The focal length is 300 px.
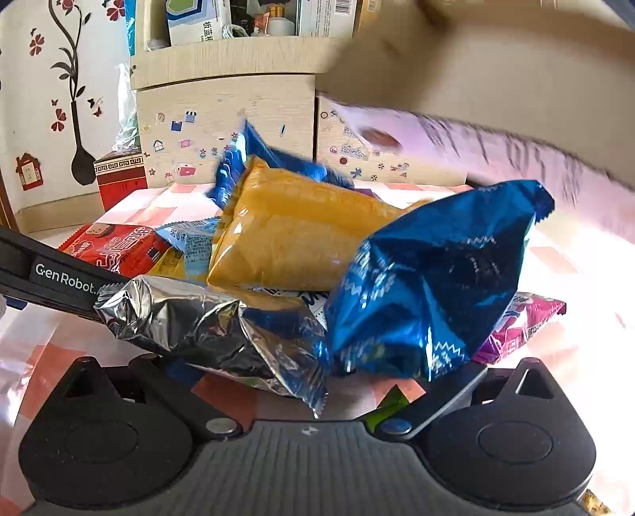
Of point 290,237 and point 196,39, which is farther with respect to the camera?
point 196,39

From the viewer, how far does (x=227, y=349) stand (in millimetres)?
90

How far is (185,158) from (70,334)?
319 mm

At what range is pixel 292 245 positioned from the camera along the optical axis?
0.14 m

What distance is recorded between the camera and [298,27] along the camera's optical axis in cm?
30.1

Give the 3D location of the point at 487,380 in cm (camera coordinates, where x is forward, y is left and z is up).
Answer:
(7.4, -5.4, -3.3)

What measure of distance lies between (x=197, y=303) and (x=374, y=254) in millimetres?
57

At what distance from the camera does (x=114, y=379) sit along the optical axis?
0.07m

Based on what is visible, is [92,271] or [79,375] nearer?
[79,375]

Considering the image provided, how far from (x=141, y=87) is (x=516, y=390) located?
488mm

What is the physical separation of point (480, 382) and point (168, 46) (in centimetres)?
51.4

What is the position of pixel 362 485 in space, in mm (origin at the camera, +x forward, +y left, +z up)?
(40, -9, -36)

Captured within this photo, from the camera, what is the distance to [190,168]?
397 millimetres

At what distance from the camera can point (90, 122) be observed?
2.277ft

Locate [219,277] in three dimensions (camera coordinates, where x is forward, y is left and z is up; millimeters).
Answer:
(138, 44, -3)

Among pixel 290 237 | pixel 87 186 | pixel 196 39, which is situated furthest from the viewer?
pixel 87 186

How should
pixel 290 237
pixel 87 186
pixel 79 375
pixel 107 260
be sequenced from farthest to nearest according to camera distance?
pixel 87 186 > pixel 107 260 > pixel 290 237 > pixel 79 375

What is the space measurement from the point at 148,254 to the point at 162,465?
0.17 m

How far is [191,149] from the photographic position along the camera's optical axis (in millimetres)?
380

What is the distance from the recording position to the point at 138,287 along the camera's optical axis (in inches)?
3.64

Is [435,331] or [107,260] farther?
[107,260]

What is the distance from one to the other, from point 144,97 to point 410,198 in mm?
401

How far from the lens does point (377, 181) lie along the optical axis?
1.415ft
